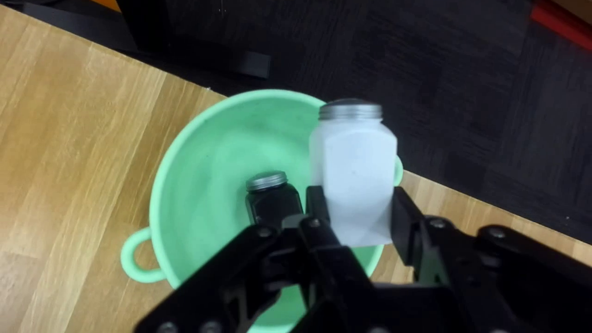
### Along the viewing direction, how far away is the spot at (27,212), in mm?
234

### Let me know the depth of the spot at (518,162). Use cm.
132.7

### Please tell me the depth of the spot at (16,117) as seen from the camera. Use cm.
23.4

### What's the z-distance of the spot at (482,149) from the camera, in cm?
128.5

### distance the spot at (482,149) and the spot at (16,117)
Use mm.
1385

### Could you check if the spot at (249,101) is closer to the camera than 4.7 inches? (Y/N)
N

